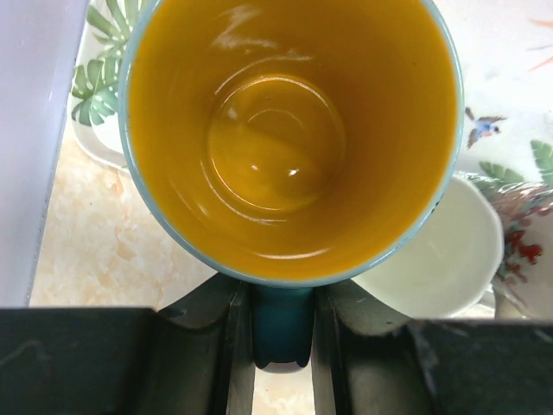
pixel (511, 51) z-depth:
0.250 m
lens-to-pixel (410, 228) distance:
0.086 m
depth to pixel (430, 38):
0.085 m
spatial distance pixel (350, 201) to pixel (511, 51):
0.226 m
